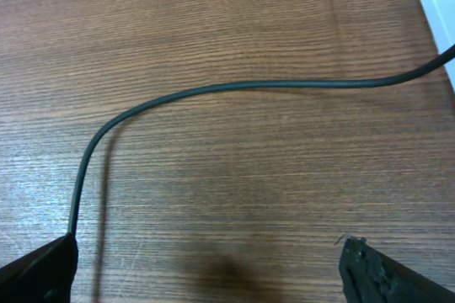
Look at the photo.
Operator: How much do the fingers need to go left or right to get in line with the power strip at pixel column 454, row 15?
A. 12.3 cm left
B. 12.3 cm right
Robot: B. 12.3 cm right
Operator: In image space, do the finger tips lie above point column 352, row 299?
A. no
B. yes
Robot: B. yes
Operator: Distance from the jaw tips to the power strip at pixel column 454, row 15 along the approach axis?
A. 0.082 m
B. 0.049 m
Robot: A. 0.082 m
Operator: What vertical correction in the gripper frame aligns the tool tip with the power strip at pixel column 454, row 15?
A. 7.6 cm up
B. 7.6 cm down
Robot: A. 7.6 cm up
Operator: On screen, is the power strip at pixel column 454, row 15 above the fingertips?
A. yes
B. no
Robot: A. yes
